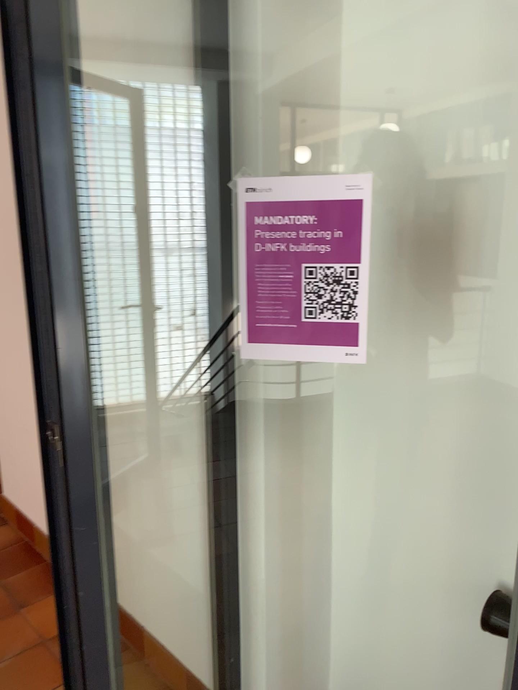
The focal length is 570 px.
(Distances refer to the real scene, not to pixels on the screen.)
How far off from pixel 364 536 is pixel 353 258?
992 millimetres

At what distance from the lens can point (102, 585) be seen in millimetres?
1150

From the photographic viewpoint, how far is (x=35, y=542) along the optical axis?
2.77 m

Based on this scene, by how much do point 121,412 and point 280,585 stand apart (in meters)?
0.78

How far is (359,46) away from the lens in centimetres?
138

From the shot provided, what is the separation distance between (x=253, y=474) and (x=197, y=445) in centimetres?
26

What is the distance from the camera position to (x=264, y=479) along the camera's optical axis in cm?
148

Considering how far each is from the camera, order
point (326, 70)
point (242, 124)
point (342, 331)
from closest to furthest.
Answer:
point (342, 331)
point (242, 124)
point (326, 70)

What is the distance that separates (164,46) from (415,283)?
892 millimetres

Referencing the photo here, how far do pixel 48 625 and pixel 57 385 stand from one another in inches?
65.4

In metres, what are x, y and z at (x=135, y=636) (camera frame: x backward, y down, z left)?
(-2.15, 1.12, 0.46)

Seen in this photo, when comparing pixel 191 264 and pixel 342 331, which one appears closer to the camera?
pixel 342 331

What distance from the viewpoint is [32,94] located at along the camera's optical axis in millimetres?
968

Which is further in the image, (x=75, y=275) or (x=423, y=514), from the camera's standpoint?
(x=423, y=514)

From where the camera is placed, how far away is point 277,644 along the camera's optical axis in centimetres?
165

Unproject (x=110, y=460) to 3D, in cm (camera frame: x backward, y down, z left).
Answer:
(-202, 44, 52)

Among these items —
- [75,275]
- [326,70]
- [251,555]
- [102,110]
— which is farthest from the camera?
[102,110]

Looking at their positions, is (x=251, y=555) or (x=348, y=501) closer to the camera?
(x=251, y=555)

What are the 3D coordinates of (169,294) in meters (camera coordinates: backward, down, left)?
(-1.65, -0.13, 0.25)

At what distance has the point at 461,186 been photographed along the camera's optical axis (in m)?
1.25

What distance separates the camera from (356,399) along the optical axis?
156 centimetres

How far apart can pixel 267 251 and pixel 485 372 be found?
25.3 inches

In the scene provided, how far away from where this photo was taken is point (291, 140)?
1396 millimetres
